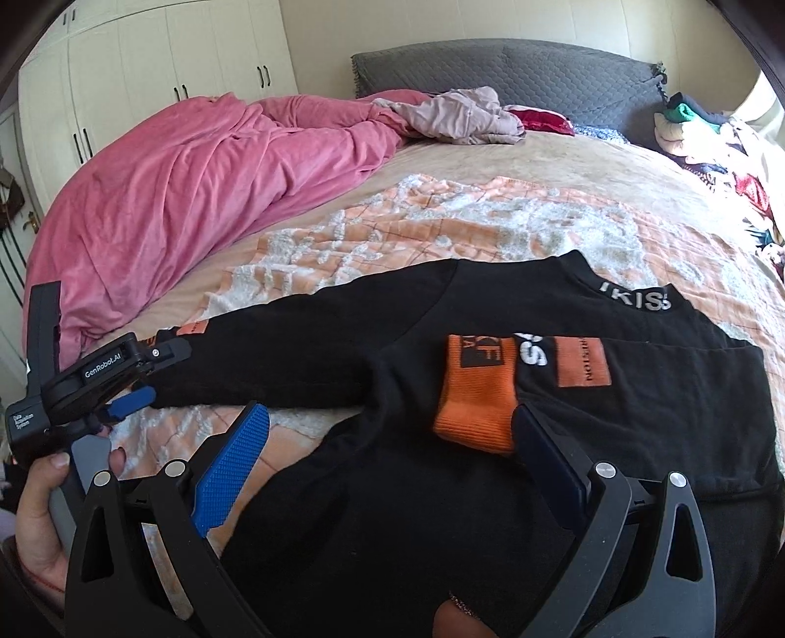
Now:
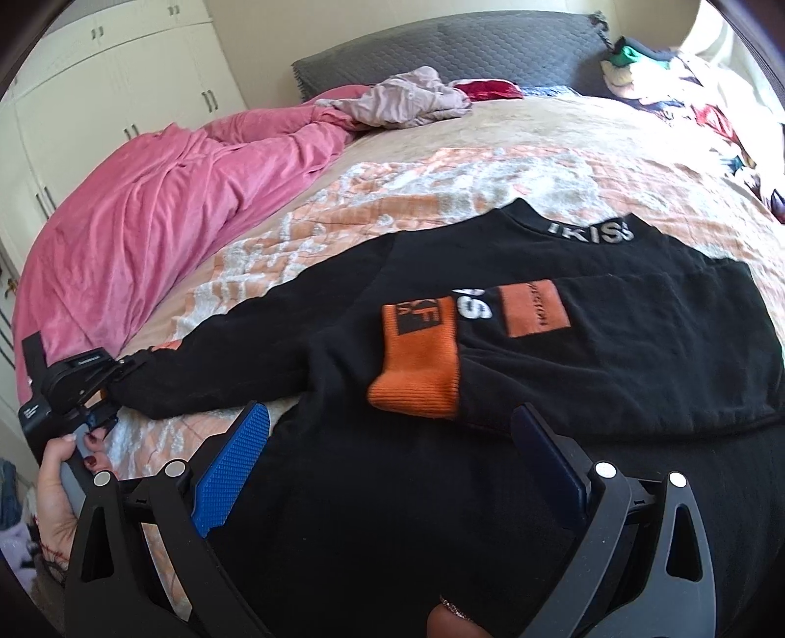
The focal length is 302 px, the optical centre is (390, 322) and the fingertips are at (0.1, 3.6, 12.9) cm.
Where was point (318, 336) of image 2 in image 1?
[381, 353]
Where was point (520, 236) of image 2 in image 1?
[574, 289]
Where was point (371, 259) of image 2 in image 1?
[432, 282]
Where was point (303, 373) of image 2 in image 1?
[361, 387]
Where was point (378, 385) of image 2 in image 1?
[444, 415]
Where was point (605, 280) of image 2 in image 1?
[642, 347]
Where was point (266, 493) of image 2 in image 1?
[313, 505]
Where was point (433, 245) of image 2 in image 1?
[493, 281]
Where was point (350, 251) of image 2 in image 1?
[411, 268]
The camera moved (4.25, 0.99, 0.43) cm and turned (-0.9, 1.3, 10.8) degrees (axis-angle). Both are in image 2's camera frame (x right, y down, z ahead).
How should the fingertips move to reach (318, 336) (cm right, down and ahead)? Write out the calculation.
Match in image 1: (381, 353)
Lens distortion: small
With the camera's turn undone = (381, 353) rotated by (0.9, -1.3, -10.8) degrees = (380, 350)
Shift in x = 380 - 318 = 62 px
Pixels from centre = 380 - 390 = -10 px
Depth = (focal length × move right - pixels from centre × move ahead) / shift = (302 × 4.25 - (-10) × 0.43) / 62 = (1283.5 - (-4.3)) / 62 = 1287.8 / 62 = 20.8 cm
Right of the camera = (x - centre x) × depth / focal length = (318 - 390) × 20.8 / 302 = -5.0 cm
Down from the camera = (y - centre y) × depth / focal length = (336 - 322) × 20.8 / 302 = 1.0 cm
Offset = (right, down, depth) - fingertips = (-5.0, 1.0, 20.8) - (0.1, 3.6, 12.9) = (-5.1, -2.6, 7.9) cm
Would closing now pinch that exact spot? no
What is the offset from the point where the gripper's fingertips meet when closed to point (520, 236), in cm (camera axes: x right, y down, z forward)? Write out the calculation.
Match in image 1: (574, 289)
Lens distortion: too large to triangulate
Depth ≈ 24.1 cm
Right of the camera ≈ 11.4 cm
Down from the camera ≈ -7.6 cm
Offset = (right, down, depth) - fingertips = (11.4, -7.6, 24.1) - (0.1, 3.6, 12.9) = (11.3, -11.2, 11.2) cm
Would closing now pinch that exact spot? no
